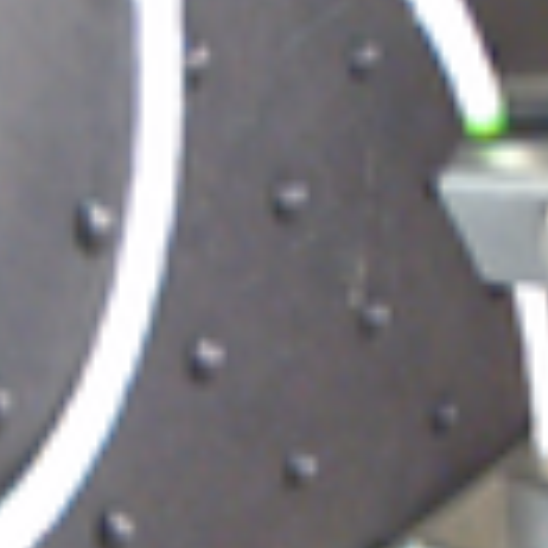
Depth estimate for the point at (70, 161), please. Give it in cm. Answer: Roughly 11.7 cm.
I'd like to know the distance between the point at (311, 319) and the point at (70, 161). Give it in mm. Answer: Roughly 46 mm.
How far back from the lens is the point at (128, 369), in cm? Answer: Roughly 11.5 cm.
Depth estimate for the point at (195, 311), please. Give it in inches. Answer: Roughly 5.1 in.
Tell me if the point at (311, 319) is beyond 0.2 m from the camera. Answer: No.
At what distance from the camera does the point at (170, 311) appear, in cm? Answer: Roughly 12.7 cm.
